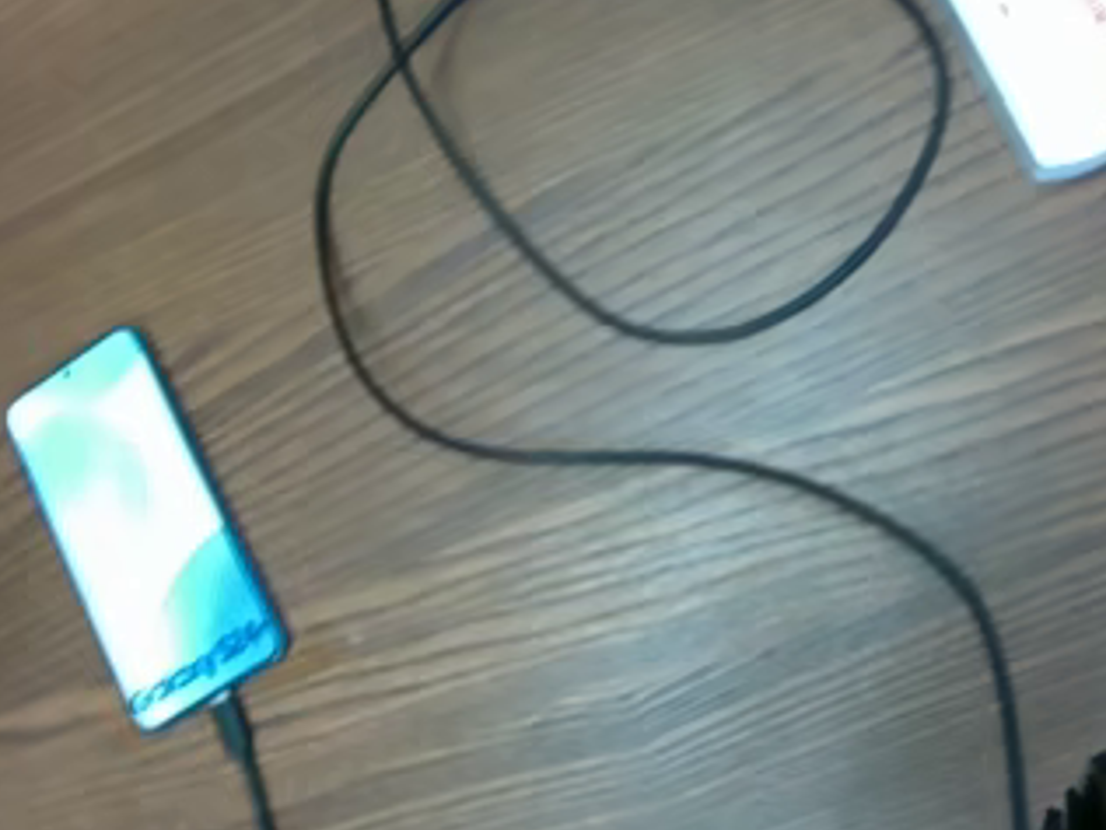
### What would a ruler say the phone is, lengthwise?
15.5 cm.

